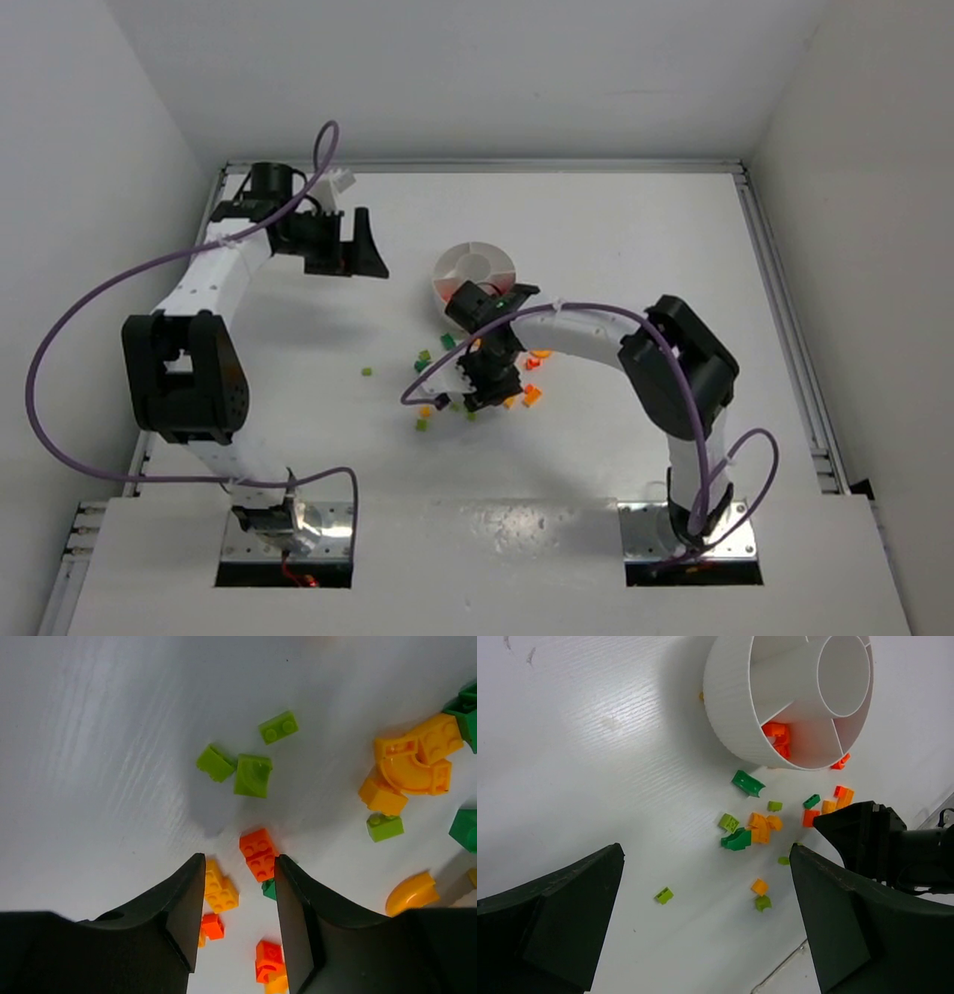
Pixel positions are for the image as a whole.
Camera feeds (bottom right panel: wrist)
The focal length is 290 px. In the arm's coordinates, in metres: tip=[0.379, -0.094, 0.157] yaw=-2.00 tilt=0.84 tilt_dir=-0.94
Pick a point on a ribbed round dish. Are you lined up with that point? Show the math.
Ribbed round dish: pixel (731, 703)
Spot straight below the gripper: (635, 812)
Error right in the picture ≈ 0.064 m
Error up in the picture ≈ 0.092 m
Picture right, in the arm's axes = (cos(yaw), sin(yaw)) = (cos(-2.00), sin(-2.00)) = (-0.416, -0.909)
Picture up, in the arm's axes = (-sin(yaw), cos(yaw)) = (0.909, -0.416)
Move = error right × picture right + error up × picture up = 0.064 × (-0.416, -0.909) + 0.092 × (0.909, -0.416) = (0.057, -0.096) m
New position = tip + move = (0.379, -0.094) + (0.057, -0.096) = (0.436, -0.190) m
Distance to move = √(0.057² + (-0.096)²) = 0.112 m
Lined up (within 0.02 m)? 0.112 ≥ 0.02, so no
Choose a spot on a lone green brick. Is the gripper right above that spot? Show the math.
Lone green brick: pixel (665, 895)
Spot straight below the gripper: (635, 812)
Error right in the picture ≈ 0.026 m
Error up in the picture ≈ -0.090 m
Picture right, in the arm's axes = (cos(yaw), sin(yaw)) = (cos(-2.00), sin(-2.00)) = (-0.416, -0.909)
Picture up, in the arm's axes = (-sin(yaw), cos(yaw)) = (0.909, -0.416)
Move = error right × picture right + error up × picture up = 0.026 × (-0.416, -0.909) + (-0.090) × (0.909, -0.416) = (-0.093, 0.014) m
New position = tip + move = (0.379, -0.094) + (-0.093, 0.014) = (0.286, -0.080) m
Distance to move = √((-0.093)² + 0.014²) = 0.094 m
Lined up (within 0.02 m)? 0.094 ≥ 0.02, so no
